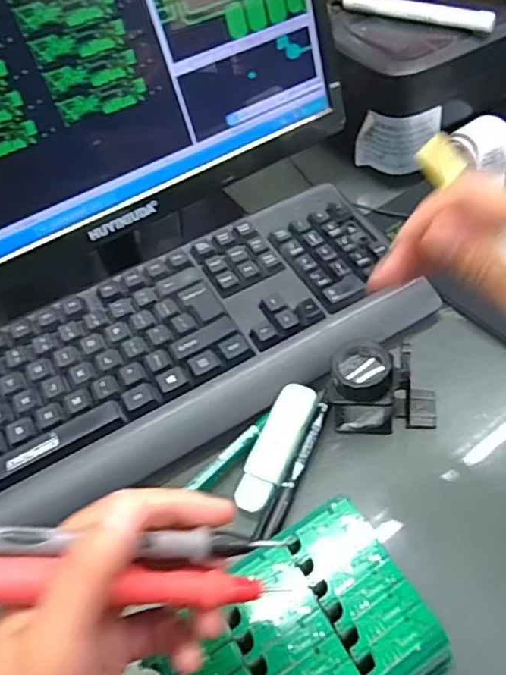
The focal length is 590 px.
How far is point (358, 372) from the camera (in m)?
0.366
